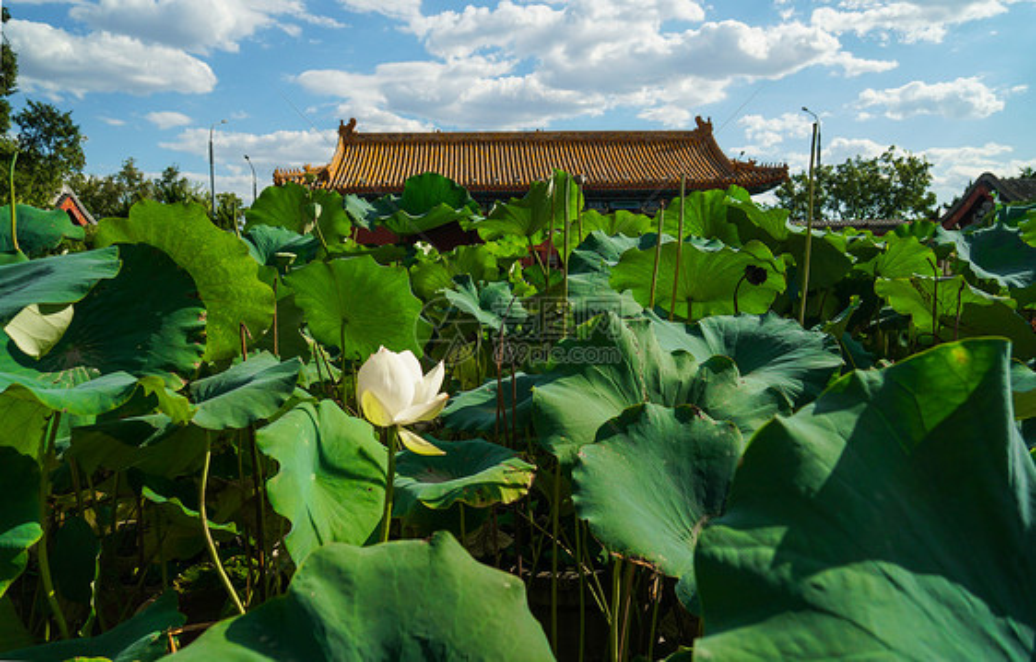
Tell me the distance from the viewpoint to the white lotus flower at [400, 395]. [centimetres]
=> Roughly 142.9 cm
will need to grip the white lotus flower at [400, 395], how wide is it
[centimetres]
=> Roughly 15.5 cm
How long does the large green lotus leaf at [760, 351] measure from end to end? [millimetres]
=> Roughly 464 mm
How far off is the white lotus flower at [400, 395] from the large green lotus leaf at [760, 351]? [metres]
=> Roughly 1.085 m
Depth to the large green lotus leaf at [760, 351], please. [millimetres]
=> Roughly 2154 mm
